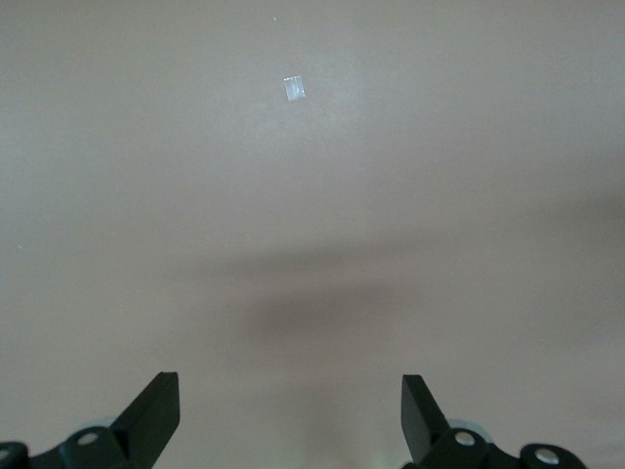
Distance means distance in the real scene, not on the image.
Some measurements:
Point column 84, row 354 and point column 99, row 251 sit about 0.170 metres from each other.
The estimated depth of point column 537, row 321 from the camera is 0.581 metres.
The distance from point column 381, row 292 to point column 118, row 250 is 0.397 metres.
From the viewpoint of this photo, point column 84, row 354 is 0.589 metres away.
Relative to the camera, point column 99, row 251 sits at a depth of 0.559 metres.
